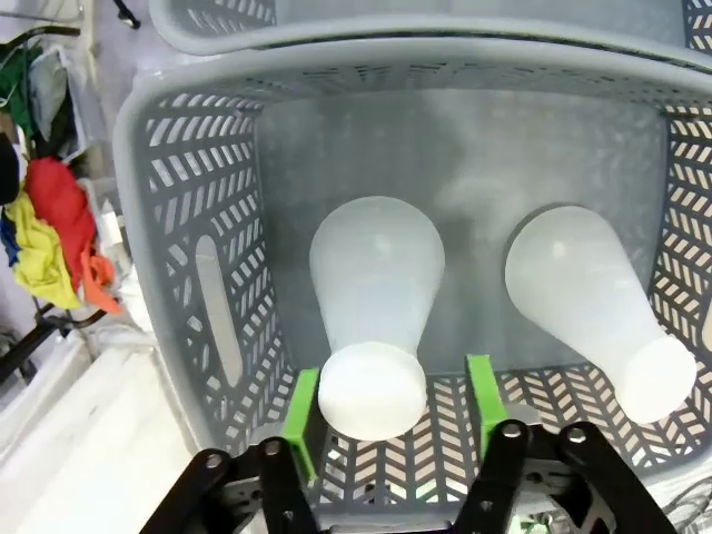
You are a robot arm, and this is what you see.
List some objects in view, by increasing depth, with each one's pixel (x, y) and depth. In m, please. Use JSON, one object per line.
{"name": "white plastic bottle", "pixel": [377, 264], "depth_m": 0.196}
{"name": "white plastic bottle", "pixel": [569, 273], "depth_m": 0.196}
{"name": "gray plastic basket", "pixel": [229, 167], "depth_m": 0.204}
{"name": "red cloth", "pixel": [56, 197], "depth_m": 0.971}
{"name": "yellow cloth", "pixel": [40, 268], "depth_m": 0.997}
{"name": "orange cloth", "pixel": [97, 272], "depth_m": 1.072}

